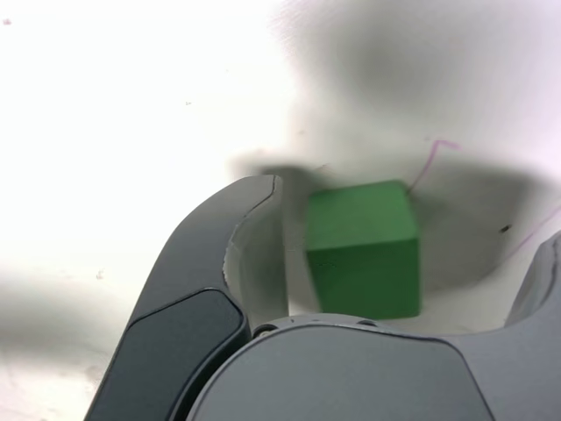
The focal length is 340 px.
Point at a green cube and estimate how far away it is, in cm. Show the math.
Pixel: (361, 230)
Opposite edges: (307, 253), (418, 248)
Apparent size = sqrt((418 - 307)^2 + (253 - 248)^2) = 111 px
Real size ≈ 3.8 cm
Distance from the camera = focal length * real size / apparent size = 340 * 3.8 / 111 = 11.6 cm
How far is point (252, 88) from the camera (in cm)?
13.0
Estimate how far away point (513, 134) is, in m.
0.128
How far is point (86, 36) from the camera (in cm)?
12.7
